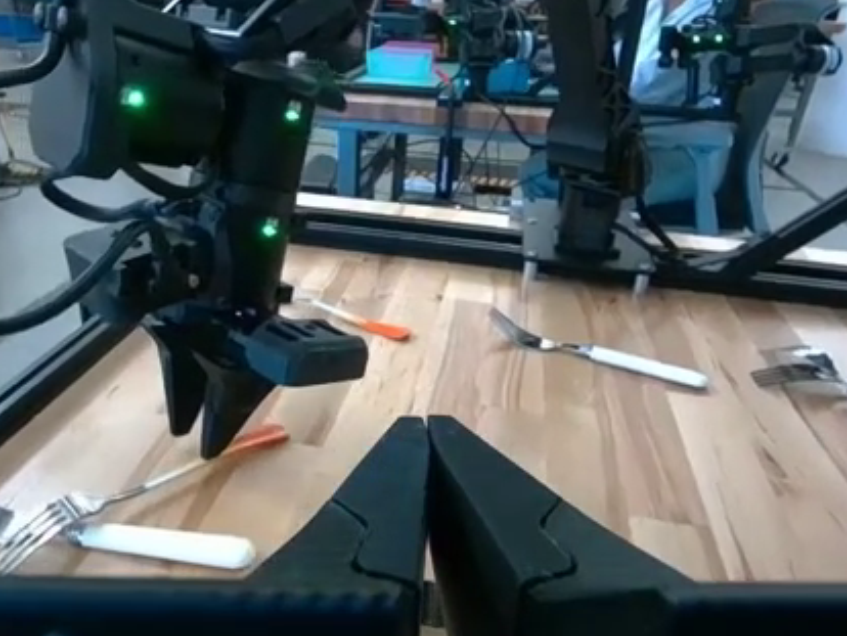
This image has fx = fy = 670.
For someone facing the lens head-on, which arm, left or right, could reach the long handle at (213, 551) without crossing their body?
right

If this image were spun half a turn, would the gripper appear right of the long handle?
no

